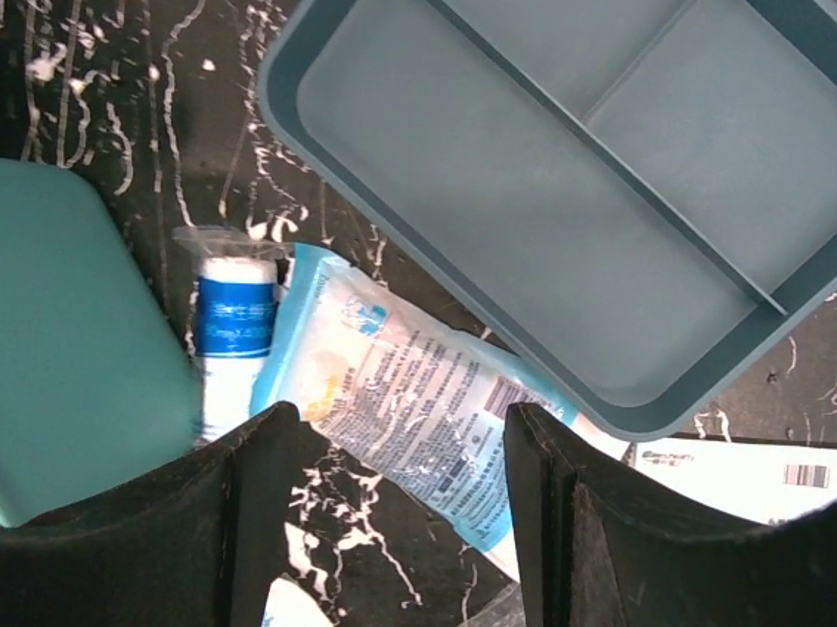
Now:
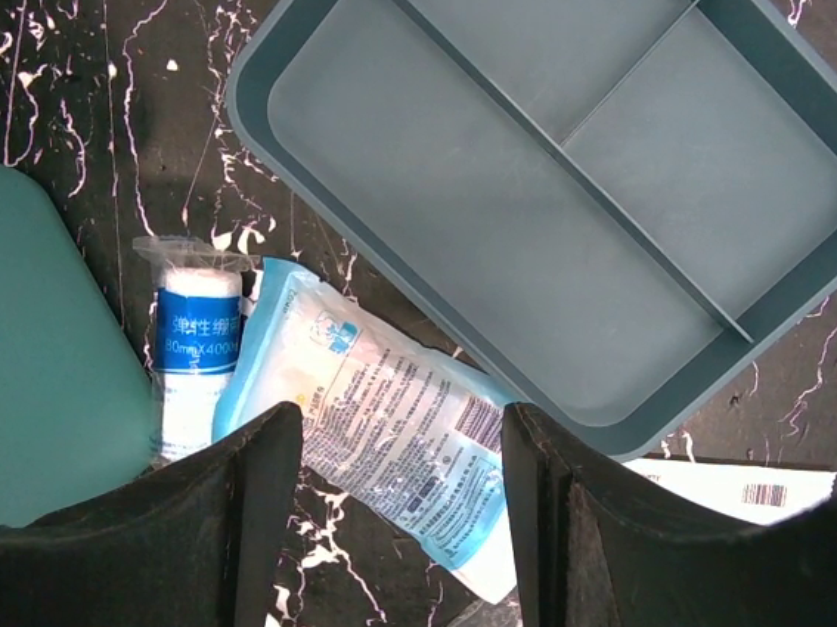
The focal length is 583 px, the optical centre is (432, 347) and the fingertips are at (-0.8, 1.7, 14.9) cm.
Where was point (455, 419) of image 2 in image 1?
[484, 400]
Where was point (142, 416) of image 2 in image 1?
[184, 399]
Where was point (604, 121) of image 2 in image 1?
[627, 97]
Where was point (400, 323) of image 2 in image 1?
[429, 306]
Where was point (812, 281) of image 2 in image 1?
out of view
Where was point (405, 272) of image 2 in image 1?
[434, 256]
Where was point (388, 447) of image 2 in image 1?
[418, 428]
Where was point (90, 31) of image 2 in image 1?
[134, 38]
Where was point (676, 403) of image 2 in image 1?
[708, 381]
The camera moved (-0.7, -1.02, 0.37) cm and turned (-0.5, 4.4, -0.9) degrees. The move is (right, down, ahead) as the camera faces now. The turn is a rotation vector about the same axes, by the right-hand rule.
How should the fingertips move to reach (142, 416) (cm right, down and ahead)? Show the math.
Match in image 1: (184, 399)
Lens distortion: small
With the camera's turn undone = (184, 399) rotated by (0.5, -4.4, 0.9) degrees = (129, 391)
Disparity in y = 391 - 416 = -25 px
Pixels from centre = 391 - 347 = 44 px
Depth = (focal length × move down - pixels from centre × move ahead) / disparity = (583 × (-1.02) - 44 × 0.37) / (-25) = (-594.66 - 16.28) / (-25) = -610.94 / (-25) = 24.4 cm
Right of the camera = (x - centre x) × depth / focal length = (142 - 432) × 24.4 / 583 = -12.1 cm
Down from the camera = (y - centre y) × depth / focal length = (416 - 347) × 24.4 / 583 = 2.9 cm
From the fingertips = (right, down, depth) - fingertips = (-12.1, 2.9, 24.4) - (-0.8, 1.7, 14.9) = (-11.3, 1.2, 9.5) cm
Would closing now pinch that exact spot? no
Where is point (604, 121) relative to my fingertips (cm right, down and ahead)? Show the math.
Match in image 1: (627, 97)
Lens distortion: small
With the camera's turn undone = (627, 97) rotated by (0.5, -4.4, 0.9) degrees = (583, 99)
Disparity in y = 99 - 121 = -22 px
Pixels from centre = 99 - 347 = -248 px
Depth = (focal length × move down - pixels from centre × move ahead) / disparity = (583 × (-1.02) - (-248) × 0.37) / (-22) = (-594.66 - (-91.76)) / (-22) = -502.9 / (-22) = 22.9 cm
Right of the camera = (x - centre x) × depth / focal length = (604 - 432) × 22.9 / 583 = 6.8 cm
Down from the camera = (y - centre y) × depth / focal length = (121 - 347) × 22.9 / 583 = -8.9 cm
From the fingertips = (right, down, depth) - fingertips = (6.8, -8.9, 22.9) - (-0.8, 1.7, 14.9) = (7.6, -10.6, 8.0) cm
Would closing now pinch that exact spot? no
